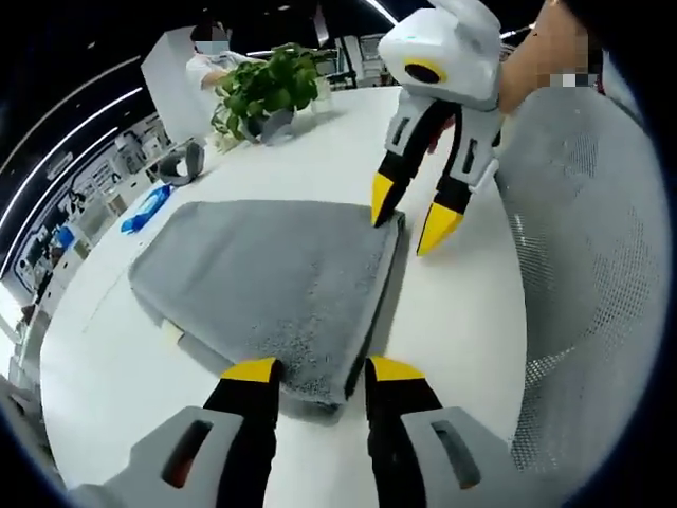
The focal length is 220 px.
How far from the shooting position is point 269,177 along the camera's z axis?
14.37 inches

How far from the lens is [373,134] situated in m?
0.418

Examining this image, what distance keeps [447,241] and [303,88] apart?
2.014 ft

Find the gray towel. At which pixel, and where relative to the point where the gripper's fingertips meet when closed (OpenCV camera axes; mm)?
(264, 280), offset (-50, -32, 48)

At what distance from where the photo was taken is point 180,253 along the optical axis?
227 mm

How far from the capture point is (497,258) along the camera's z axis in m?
0.159

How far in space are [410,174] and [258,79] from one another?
1.848ft

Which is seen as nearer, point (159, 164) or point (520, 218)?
point (520, 218)

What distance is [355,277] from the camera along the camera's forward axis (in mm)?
159

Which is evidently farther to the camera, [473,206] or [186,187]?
[186,187]

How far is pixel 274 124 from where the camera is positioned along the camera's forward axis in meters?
0.476

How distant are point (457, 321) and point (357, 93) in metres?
1.361

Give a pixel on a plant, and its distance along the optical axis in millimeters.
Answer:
[264,90], 479 millimeters

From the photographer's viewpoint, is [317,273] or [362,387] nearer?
[362,387]

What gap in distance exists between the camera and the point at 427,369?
0.118m

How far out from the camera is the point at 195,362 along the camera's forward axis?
0.480ft

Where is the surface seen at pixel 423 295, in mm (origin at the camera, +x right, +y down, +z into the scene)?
(69, 28, 155)

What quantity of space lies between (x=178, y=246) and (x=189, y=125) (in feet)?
11.058

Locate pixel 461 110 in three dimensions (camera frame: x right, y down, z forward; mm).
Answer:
(96, -107, 116)

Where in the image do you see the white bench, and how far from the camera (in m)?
[455,307], 0.142 m
